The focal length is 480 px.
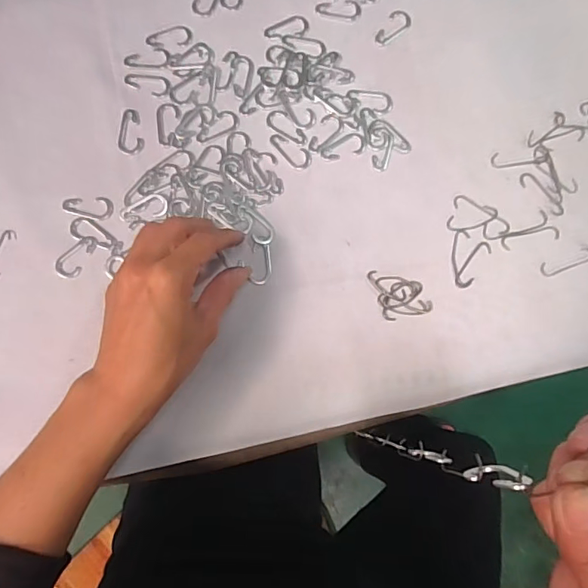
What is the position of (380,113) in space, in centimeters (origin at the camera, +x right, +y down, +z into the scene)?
(6.8, -14.2, 39.4)

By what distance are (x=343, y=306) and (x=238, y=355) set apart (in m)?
0.087

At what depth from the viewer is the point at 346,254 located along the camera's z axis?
0.367 m

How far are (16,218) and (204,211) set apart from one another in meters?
0.141

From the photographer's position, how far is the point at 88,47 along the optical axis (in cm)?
38.4

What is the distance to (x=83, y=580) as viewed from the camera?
448 millimetres

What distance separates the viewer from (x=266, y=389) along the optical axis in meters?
0.336

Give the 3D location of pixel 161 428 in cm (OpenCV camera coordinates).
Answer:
(-9.4, 9.6, 32.7)

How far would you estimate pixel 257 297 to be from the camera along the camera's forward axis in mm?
351

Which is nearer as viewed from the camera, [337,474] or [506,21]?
[506,21]

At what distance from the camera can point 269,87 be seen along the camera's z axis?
0.390 m

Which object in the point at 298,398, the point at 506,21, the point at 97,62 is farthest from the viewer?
the point at 506,21

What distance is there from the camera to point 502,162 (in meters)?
0.392

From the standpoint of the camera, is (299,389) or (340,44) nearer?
(299,389)

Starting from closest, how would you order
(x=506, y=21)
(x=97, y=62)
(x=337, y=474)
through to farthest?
(x=97, y=62) → (x=506, y=21) → (x=337, y=474)

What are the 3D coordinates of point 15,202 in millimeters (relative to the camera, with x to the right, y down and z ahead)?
(-212, -69, 355)

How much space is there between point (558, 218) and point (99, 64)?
0.380 metres

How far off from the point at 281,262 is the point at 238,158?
3.49 inches

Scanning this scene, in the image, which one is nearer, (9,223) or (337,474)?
(9,223)

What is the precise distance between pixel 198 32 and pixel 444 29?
0.662 feet

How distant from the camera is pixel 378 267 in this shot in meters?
0.367

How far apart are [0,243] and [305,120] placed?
252mm

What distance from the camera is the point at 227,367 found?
33.5 cm
